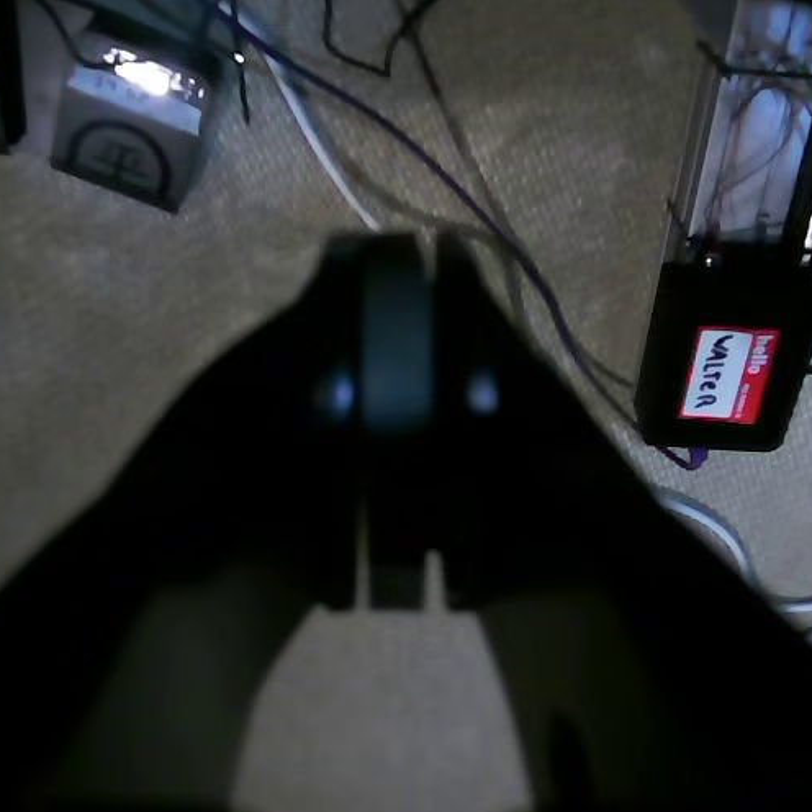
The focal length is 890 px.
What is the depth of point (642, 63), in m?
0.561
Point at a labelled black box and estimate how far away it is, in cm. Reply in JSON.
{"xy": [729, 374], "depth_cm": 60.2}
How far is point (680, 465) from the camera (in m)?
0.741
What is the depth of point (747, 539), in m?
0.771
